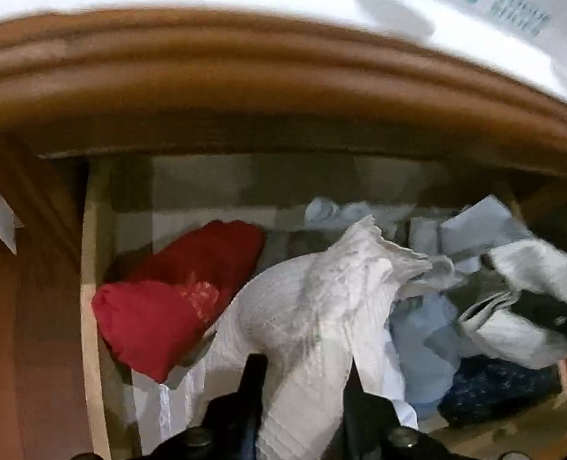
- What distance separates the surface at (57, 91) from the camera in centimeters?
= 9.4
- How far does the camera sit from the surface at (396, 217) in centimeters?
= 36.7
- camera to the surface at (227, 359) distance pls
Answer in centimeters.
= 13.3
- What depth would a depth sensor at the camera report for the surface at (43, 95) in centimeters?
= 9.4
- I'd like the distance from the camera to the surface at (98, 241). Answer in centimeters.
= 23.3
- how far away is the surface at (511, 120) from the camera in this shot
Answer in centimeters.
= 13.6
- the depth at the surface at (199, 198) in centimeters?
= 33.2
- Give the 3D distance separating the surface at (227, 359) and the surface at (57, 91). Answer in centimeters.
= 11.0
